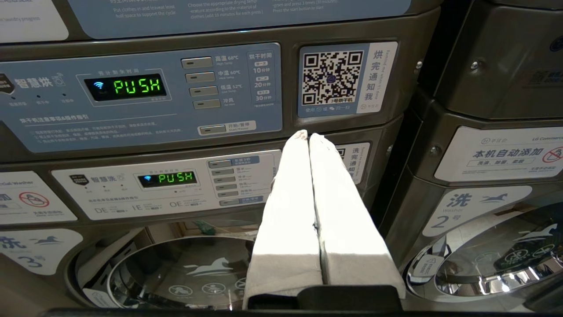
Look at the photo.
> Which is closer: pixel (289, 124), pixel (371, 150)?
pixel (289, 124)
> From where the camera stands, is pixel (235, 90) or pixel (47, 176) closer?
pixel (235, 90)
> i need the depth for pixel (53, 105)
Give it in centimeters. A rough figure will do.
29 centimetres
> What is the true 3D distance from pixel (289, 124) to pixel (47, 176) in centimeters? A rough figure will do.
32 centimetres
